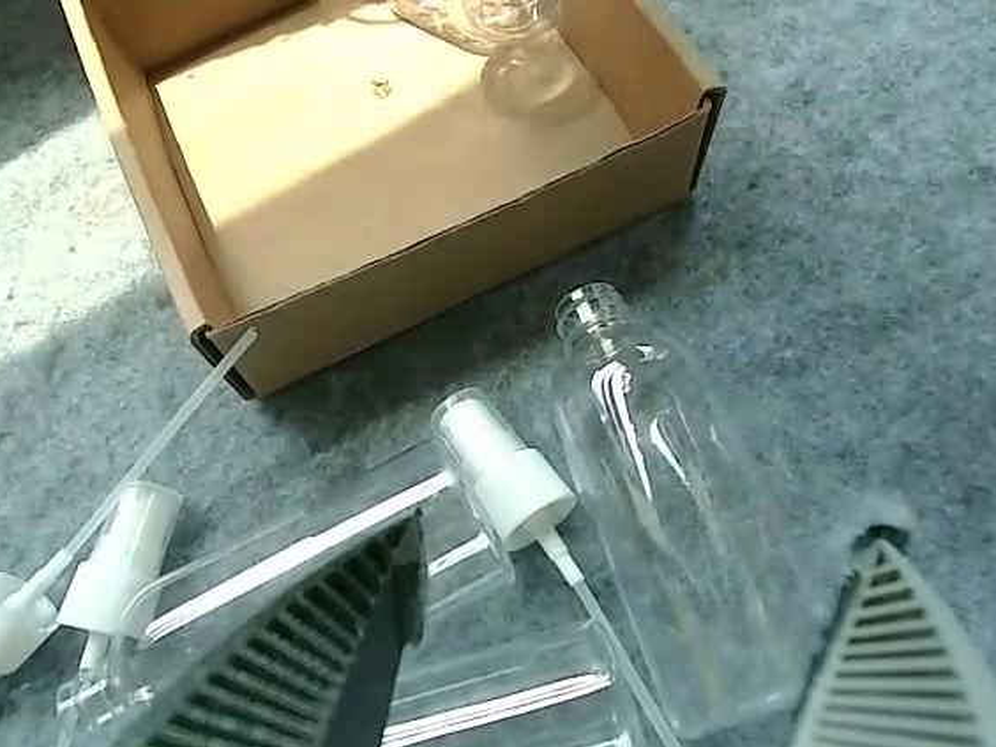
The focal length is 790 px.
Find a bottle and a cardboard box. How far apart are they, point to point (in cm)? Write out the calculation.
Bottle: at (659, 468), depth ≈ 21.4 cm
Cardboard box: at (332, 184), depth ≈ 26.5 cm
Offset in the image plane ≈ 13.2 cm
Depth offset = 26.5 − 21.4 = 5.1 cm
Straight-line distance = √(offset in the image plane² + depth offset²) = √(13.2² + 5.1²) = 14.2 cm
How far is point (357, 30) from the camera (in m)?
0.289
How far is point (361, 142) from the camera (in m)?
0.270
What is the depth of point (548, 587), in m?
0.207
